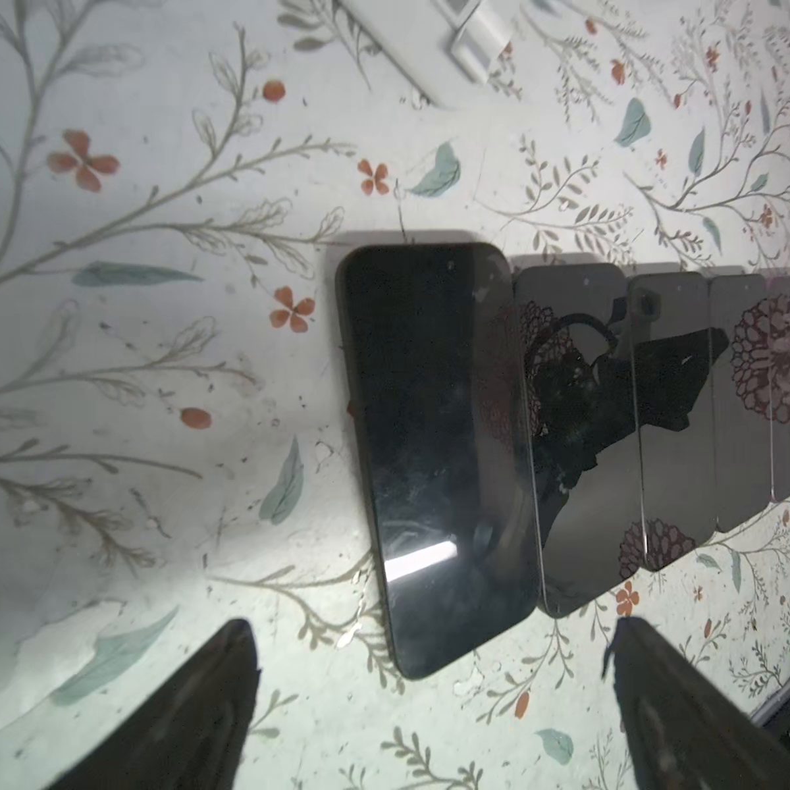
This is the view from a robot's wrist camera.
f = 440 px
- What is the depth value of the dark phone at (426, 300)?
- It's roughly 160 millimetres from the lens.
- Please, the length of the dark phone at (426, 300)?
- That's around 147 millimetres.
